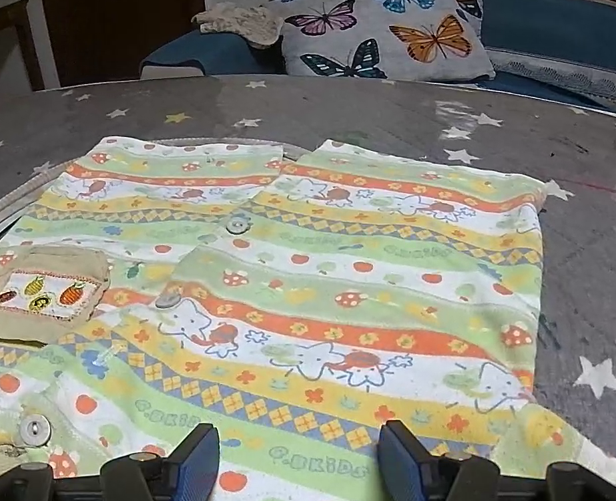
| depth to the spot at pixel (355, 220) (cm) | 27.8 |
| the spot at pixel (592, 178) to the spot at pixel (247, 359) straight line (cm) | 28.9 |
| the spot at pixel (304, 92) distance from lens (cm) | 47.3 |
